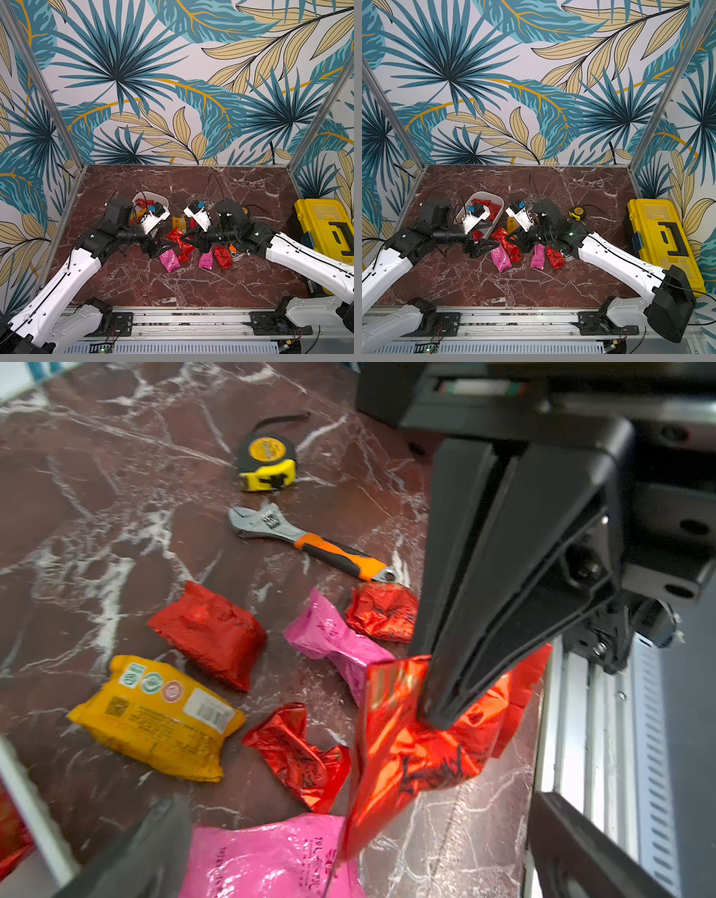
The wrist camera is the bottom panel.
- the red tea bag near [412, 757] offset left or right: 1.6 cm right.
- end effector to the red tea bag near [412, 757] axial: 1.9 cm.
